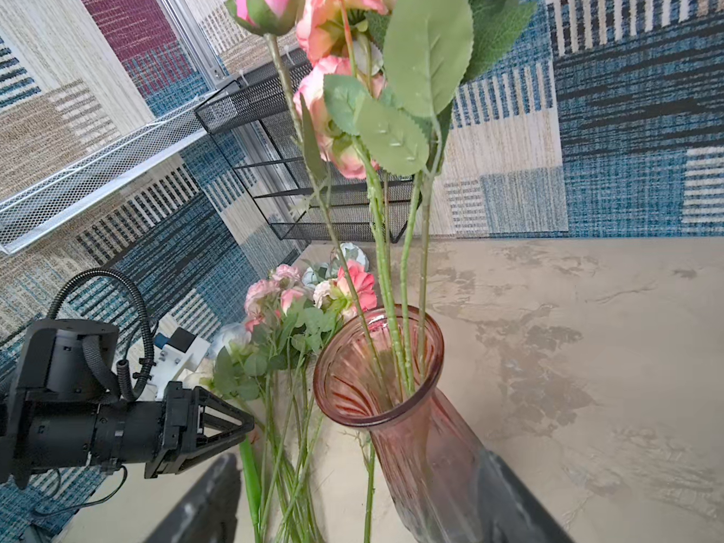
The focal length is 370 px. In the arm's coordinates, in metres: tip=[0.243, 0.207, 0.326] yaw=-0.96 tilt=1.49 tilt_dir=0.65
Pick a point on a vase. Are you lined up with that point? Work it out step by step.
Vase: pixel (411, 455)
Spot straight below the gripper: below the image
Error right in the image ≈ -0.022 m
Error up in the image ≈ 0.103 m
Image right, in the arm's axes = (cos(yaw), sin(yaw)) = (cos(-0.96), sin(-0.96)) = (0.574, -0.819)
Image up, in the arm's axes = (-sin(yaw), cos(yaw)) = (0.819, 0.574)
Move = error right × image right + error up × image up = -0.022 × (0.574, -0.819) + 0.103 × (0.819, 0.574) = (0.072, 0.077) m
New position = tip + move = (0.243, 0.207) + (0.072, 0.077) = (0.315, 0.284) m
Distance to move = √(0.072² + 0.077²) = 0.105 m
Lined up (within 0.02 m)? 0.105 ≥ 0.02, so no
